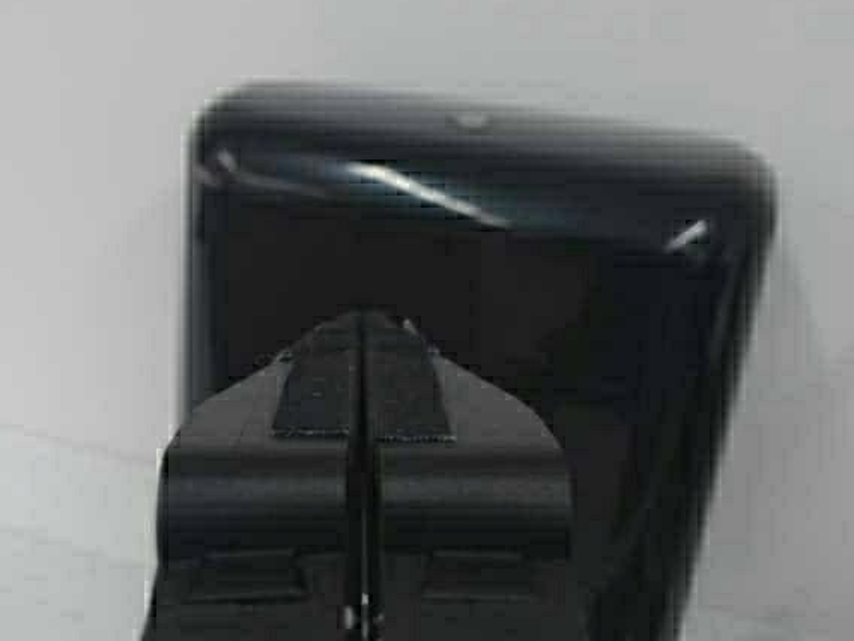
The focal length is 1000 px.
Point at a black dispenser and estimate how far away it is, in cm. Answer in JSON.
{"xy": [492, 252], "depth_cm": 48.6}
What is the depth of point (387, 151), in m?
0.507
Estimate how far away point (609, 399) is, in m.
0.493
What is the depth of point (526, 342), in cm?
49.2
